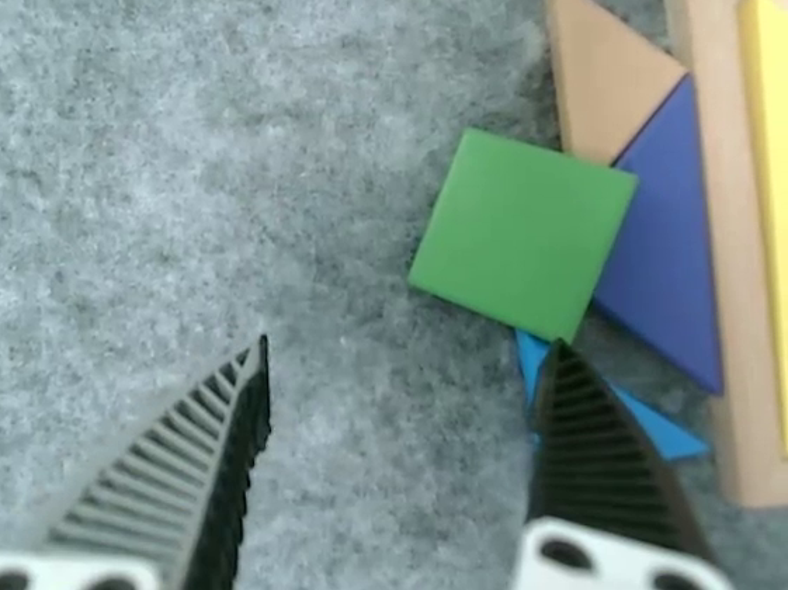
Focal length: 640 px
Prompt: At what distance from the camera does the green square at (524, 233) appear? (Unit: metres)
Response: The green square at (524, 233) sits 0.126 m from the camera.

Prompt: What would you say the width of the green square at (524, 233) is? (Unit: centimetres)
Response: Measured across, the green square at (524, 233) comes to 3.4 cm.

